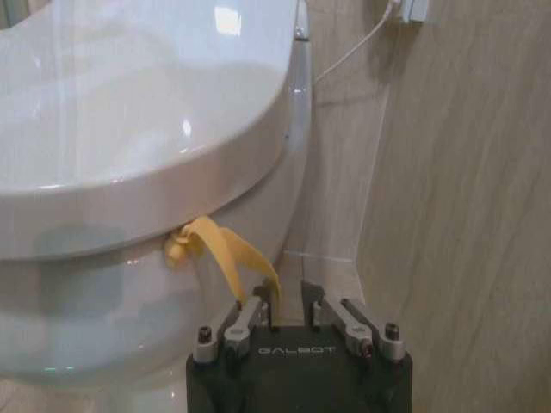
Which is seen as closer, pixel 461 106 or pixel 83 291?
pixel 83 291

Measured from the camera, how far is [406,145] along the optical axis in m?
0.596

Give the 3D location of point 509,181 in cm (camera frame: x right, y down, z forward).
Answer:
(27.0, -2.5, 31.8)

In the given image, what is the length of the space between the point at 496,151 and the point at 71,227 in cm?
43.9

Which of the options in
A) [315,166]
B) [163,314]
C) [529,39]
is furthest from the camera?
[315,166]

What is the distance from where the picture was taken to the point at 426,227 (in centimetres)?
48.5

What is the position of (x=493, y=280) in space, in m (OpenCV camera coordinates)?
(0.257, 0.062, 0.325)

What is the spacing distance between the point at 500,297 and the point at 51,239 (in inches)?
16.60

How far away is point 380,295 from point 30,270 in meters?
0.629

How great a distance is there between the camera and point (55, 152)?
7.14 inches

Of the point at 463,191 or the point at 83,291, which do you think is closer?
the point at 83,291

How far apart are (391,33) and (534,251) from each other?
53.5 centimetres

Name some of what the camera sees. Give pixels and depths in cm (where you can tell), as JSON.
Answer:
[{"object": "toilet bowl", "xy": [95, 317], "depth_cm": 18.9}, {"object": "yellow ribbon", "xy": [225, 253]}]

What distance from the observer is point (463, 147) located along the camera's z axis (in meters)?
0.407

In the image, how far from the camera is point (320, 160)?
743 millimetres

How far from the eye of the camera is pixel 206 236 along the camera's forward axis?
18.7 cm

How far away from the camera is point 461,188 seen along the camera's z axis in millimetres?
402

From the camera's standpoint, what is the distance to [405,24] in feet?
2.132
